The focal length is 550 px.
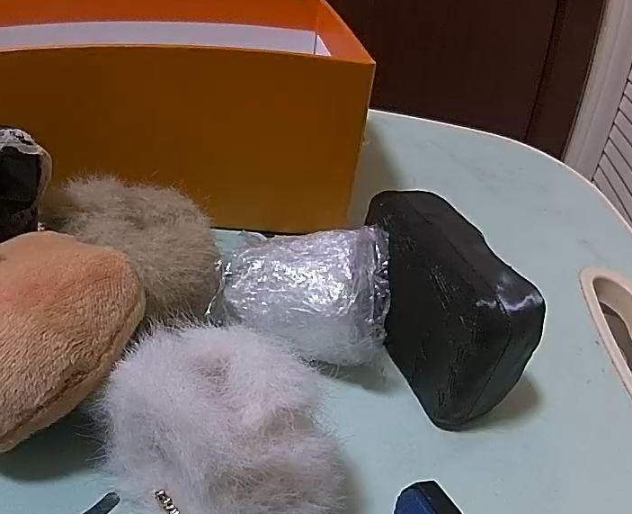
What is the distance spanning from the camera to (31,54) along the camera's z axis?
14.6cm

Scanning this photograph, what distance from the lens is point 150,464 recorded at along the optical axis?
0.324ft

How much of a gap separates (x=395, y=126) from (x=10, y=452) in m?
0.270

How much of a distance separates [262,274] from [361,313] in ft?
0.089

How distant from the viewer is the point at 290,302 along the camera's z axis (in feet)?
0.446

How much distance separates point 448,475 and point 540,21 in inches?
32.06

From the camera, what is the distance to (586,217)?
276mm

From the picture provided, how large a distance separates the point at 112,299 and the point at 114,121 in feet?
0.264

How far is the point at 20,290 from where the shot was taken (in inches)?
3.98

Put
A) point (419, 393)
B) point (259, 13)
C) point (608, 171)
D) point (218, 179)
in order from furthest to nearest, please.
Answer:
1. point (608, 171)
2. point (259, 13)
3. point (218, 179)
4. point (419, 393)

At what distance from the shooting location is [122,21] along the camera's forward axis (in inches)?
10.17

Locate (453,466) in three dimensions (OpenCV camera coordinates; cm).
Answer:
(3.8, 5.2, 13.3)

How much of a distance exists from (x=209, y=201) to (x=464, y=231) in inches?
3.48

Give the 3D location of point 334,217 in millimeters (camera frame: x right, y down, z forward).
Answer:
(7, -14, 198)

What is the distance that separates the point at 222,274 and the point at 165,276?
0.016 metres

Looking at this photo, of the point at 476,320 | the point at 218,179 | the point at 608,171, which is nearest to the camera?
the point at 476,320

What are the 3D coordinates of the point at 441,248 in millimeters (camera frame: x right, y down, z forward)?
(33, -3, 140)

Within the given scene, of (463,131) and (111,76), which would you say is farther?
(463,131)

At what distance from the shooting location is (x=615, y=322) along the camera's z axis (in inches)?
8.42

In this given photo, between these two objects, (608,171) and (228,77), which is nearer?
(228,77)

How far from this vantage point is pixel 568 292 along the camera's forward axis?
213 millimetres

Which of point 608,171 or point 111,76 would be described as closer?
point 111,76

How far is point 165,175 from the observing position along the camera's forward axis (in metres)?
0.179
